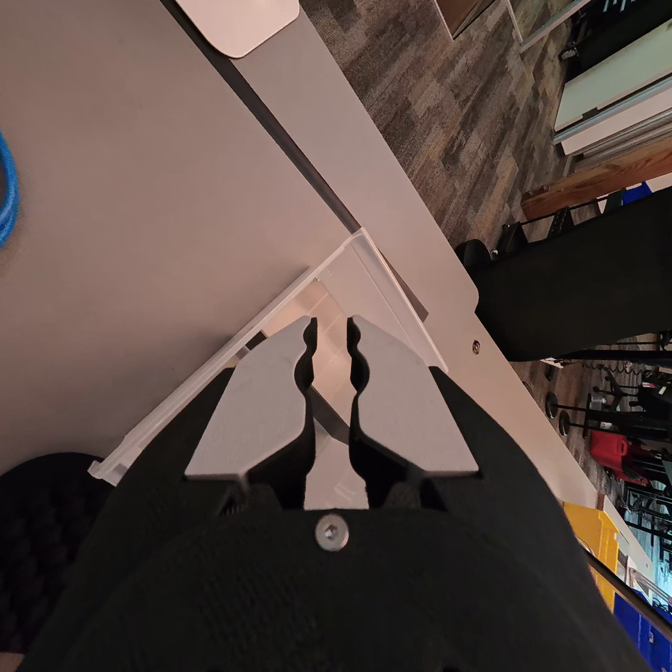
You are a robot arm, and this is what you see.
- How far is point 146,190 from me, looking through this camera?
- 26.3 centimetres
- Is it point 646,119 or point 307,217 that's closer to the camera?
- point 307,217
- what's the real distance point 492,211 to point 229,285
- 245.8 centimetres
